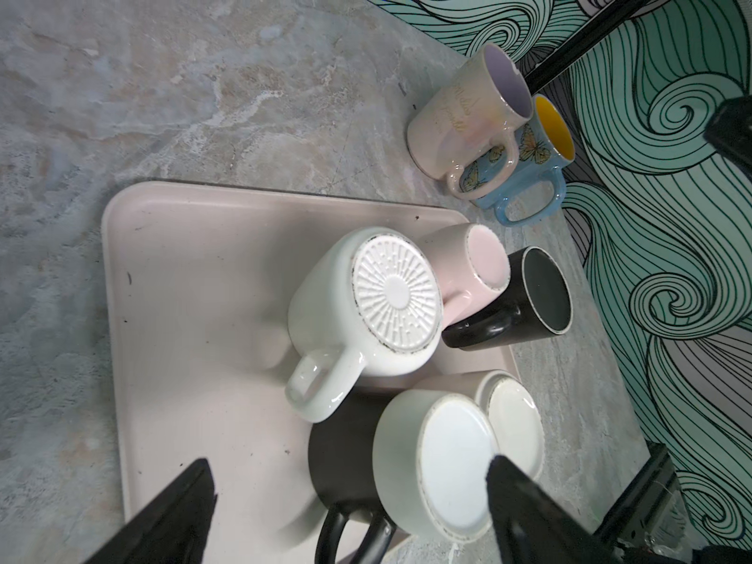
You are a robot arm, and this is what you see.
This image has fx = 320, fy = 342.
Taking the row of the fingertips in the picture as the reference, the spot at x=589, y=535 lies below it.
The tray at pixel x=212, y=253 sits 23.1cm from the camera.
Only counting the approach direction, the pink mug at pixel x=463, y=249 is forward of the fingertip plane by 15.3cm.
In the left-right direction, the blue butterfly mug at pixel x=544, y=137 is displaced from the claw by 22.2cm right.
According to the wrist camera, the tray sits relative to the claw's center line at 0.7cm up.
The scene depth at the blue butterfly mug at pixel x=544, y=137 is 35.0cm.
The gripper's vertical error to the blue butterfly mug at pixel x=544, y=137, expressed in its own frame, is 7.2cm up.
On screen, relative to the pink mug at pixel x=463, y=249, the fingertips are lower.
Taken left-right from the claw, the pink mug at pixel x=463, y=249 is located 8.5cm right.
